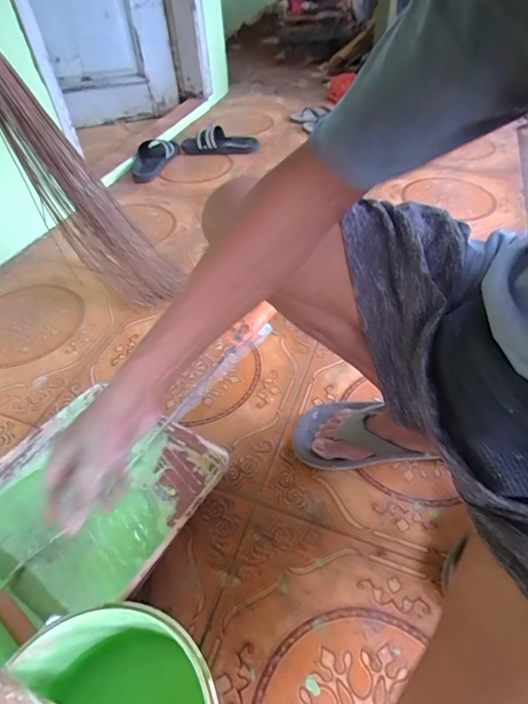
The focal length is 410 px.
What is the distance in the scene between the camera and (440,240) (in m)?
0.44

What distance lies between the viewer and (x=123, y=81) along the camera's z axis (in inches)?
73.29

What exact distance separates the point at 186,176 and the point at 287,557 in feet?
3.90

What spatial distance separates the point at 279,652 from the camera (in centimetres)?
47.5

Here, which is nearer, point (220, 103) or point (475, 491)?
point (475, 491)

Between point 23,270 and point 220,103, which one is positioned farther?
point 220,103

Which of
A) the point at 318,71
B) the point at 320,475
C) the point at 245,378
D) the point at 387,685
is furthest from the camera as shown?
the point at 318,71

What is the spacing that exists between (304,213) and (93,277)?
76.4cm

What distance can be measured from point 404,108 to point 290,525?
50.4cm

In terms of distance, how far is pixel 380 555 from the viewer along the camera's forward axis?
1.778 feet

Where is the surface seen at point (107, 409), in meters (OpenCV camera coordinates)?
(-0.124, 0.046, 0.327)

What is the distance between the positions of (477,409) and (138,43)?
6.248 feet

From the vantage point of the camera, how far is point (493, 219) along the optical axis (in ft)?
3.71

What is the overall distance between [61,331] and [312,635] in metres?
0.71

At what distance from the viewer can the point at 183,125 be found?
1.67m

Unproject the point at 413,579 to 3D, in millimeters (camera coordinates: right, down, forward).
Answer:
(188, 287, 522)

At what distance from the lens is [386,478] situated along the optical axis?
0.61 m

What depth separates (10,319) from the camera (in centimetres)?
88.2

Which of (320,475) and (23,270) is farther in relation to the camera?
(23,270)

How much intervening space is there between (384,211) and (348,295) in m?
0.10

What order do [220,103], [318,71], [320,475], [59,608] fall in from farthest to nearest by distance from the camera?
[318,71]
[220,103]
[320,475]
[59,608]

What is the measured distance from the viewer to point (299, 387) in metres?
0.73

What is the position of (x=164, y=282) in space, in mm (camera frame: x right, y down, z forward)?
(-221, -154, 916)
